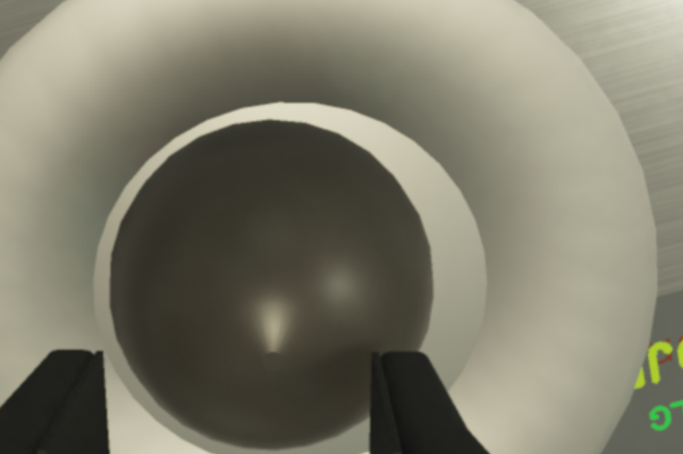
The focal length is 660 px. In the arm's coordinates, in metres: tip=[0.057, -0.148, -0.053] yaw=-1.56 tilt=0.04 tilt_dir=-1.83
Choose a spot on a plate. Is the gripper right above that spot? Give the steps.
Plate: at (365, 71)
Where the gripper would land: (239, 407)
Error right in the image ~ 0.030 m
Error up in the image ~ 0.050 m
Image right, in the arm's axes = (cos(yaw), sin(yaw)) = (cos(-1.56), sin(-1.56)) = (0.011, -1.000)
Image up, in the arm's axes = (-sin(yaw), cos(yaw)) = (1.000, 0.011)
Move = error right * image right + error up * image up = 0.030 * (0.011, -1.000) + 0.050 * (1.000, 0.011) = (0.050, -0.029) m
New position = tip + move = (0.057, -0.148) + (0.050, -0.029) = (0.107, -0.177) m
Length of the move = sqrt(0.050**2 + (-0.029)**2) = 0.058 m
Lined up (within 0.02 m)? 0.058 >= 0.02, so no
